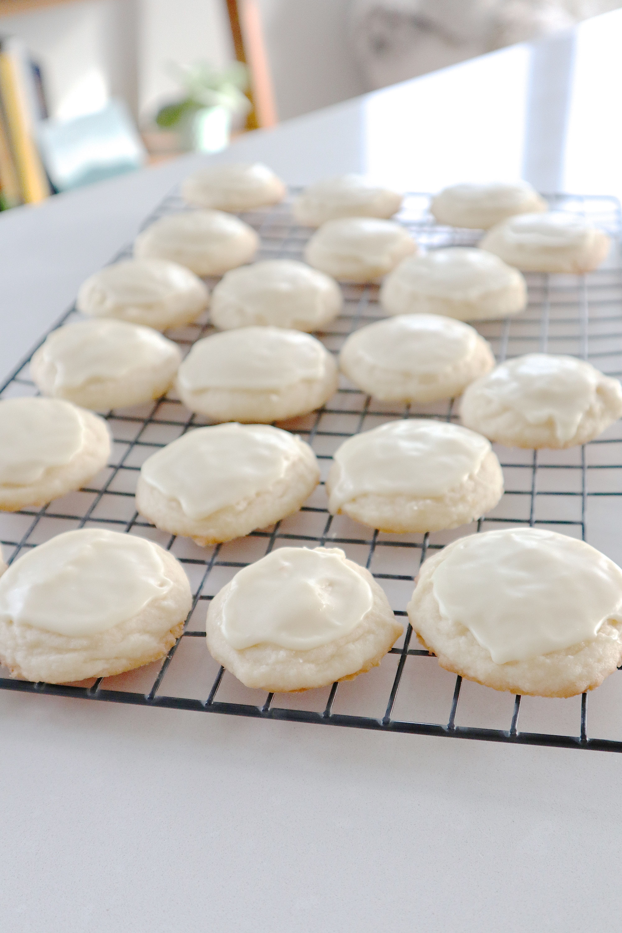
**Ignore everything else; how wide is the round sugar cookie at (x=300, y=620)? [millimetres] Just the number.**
62

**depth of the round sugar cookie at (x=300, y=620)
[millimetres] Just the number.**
429

